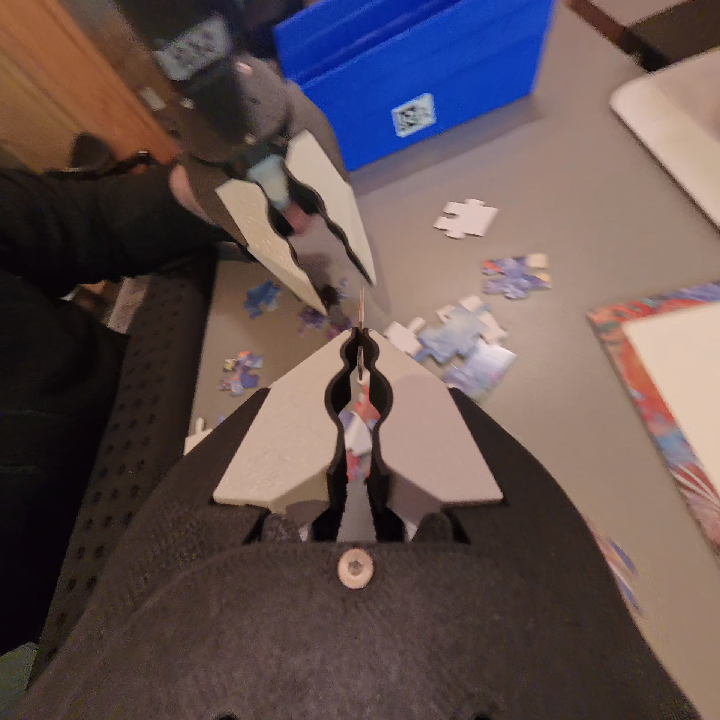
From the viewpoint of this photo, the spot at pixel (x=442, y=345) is 24.1 centimetres away.
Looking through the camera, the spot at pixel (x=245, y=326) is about 33.2 centimetres away.
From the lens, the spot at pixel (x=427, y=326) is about 25.8 centimetres away.
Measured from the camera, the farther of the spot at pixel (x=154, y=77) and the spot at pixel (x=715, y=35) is the spot at pixel (x=154, y=77).
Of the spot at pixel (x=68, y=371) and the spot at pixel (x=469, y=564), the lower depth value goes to the spot at pixel (x=469, y=564).
